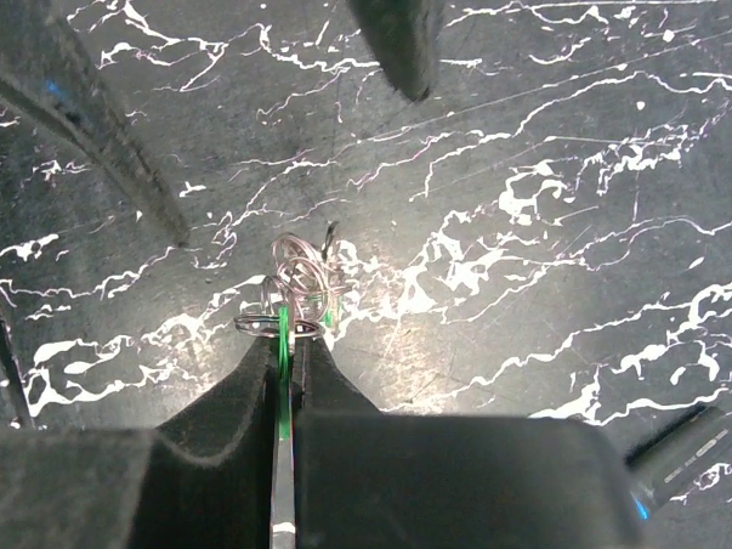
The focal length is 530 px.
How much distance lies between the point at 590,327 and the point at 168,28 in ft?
1.040

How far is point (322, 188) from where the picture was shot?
0.319m

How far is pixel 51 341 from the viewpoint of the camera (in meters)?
0.298

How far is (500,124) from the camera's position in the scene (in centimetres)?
33.1

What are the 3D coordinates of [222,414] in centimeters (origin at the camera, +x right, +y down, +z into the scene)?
(-2.3, 2.2, 8.2)

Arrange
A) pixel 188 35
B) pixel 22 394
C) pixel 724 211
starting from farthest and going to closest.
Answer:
1. pixel 724 211
2. pixel 188 35
3. pixel 22 394

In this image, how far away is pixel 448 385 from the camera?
1.038 ft

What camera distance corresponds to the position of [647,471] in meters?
0.309

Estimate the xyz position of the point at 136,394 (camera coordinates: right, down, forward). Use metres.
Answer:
(-0.136, 0.071, 0.300)

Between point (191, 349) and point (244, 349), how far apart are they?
0.105 ft

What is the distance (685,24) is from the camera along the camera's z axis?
0.347 meters

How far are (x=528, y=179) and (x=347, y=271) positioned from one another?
12.4 centimetres

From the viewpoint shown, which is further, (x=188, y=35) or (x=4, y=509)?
(x=188, y=35)

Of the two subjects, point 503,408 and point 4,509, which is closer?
point 4,509

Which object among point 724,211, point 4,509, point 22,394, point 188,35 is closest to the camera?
point 4,509

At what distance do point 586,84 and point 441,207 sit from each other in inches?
4.73

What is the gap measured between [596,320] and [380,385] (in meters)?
0.135

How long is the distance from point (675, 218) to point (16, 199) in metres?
0.403

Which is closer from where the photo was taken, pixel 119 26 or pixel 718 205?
pixel 119 26

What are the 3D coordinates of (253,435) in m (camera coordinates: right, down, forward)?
(-0.017, 0.024, 0.076)

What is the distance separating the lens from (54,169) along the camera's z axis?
12.02 inches

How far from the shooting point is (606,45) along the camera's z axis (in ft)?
1.119

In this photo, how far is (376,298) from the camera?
0.317 meters
